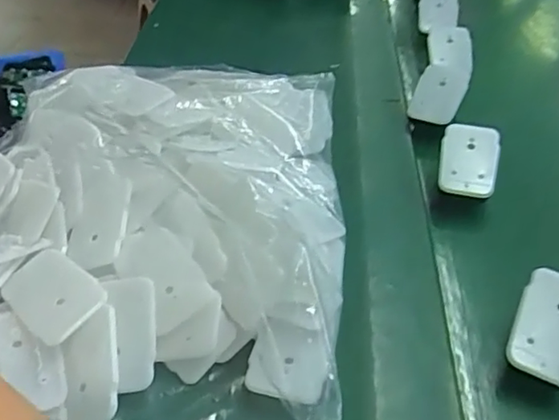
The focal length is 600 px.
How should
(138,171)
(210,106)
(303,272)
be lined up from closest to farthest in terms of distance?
1. (303,272)
2. (138,171)
3. (210,106)

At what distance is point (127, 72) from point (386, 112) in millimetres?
231

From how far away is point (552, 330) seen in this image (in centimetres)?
34.6

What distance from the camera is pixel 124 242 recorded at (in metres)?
0.379

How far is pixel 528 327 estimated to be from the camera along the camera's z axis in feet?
1.145

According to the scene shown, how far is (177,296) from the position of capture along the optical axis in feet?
1.180

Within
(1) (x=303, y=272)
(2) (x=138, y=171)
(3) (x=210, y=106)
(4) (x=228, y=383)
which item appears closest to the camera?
(1) (x=303, y=272)

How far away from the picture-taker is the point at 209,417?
1.094 ft

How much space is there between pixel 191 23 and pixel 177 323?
643 millimetres

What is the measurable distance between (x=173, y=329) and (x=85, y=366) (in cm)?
5.1

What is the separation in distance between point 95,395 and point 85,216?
12.4 cm

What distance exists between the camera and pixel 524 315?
0.353m

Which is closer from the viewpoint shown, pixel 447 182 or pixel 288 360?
pixel 288 360

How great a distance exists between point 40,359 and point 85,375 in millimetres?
30

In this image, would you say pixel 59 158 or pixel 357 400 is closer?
pixel 357 400

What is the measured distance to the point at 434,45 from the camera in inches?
23.08

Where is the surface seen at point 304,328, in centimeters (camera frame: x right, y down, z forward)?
(1.4, 6.8, 34.1)

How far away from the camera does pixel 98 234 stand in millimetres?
387

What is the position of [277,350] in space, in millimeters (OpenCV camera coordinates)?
(-1, 80, 341)

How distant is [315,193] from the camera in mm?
421

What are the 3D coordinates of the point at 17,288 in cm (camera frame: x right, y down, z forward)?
(-16.1, 4.8, 36.8)

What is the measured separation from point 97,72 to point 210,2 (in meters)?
0.383
